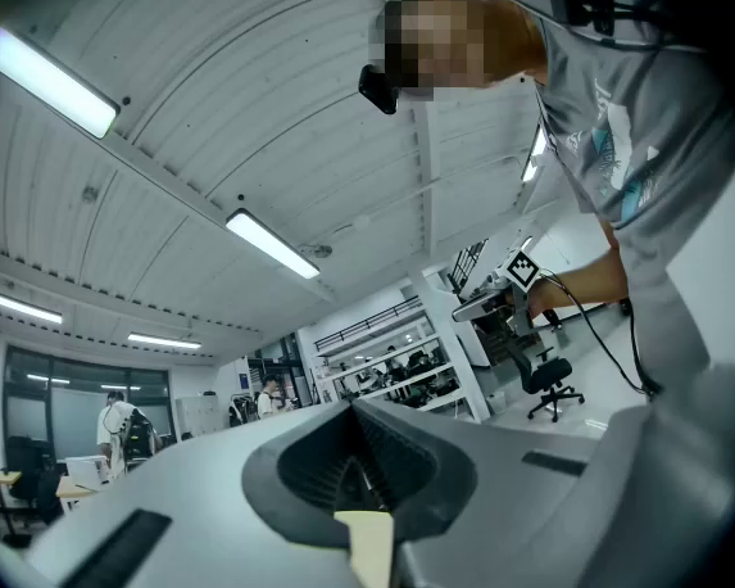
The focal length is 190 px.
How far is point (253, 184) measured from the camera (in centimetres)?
137.5

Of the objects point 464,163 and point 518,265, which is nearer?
point 518,265

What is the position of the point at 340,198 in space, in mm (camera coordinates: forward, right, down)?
(1914, -272, -1012)

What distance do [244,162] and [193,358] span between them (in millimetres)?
4916

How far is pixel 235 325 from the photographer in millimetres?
3230

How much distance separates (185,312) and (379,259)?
10.845ft

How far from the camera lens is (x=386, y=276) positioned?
139.90 inches

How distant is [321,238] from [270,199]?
0.82 metres

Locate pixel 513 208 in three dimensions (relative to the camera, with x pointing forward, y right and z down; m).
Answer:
(3.275, 2.960, -1.736)

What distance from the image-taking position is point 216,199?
1308 mm

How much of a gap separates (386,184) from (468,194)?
1448 mm

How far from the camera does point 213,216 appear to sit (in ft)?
4.15

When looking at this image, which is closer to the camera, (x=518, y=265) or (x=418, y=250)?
(x=518, y=265)

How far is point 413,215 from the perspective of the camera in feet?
8.46

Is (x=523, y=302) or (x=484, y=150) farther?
(x=484, y=150)

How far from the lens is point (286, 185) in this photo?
1537 millimetres

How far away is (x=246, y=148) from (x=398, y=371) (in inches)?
123.98

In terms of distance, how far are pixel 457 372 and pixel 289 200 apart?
2987mm

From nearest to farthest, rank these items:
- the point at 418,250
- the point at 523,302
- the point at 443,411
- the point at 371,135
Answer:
the point at 523,302 < the point at 371,135 < the point at 443,411 < the point at 418,250

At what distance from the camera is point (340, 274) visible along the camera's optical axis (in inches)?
126.45

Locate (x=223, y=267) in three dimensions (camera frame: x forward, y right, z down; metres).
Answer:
(1.987, -1.738, -0.341)

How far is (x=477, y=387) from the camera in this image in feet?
7.96

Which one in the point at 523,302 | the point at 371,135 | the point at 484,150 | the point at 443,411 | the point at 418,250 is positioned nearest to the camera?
the point at 523,302
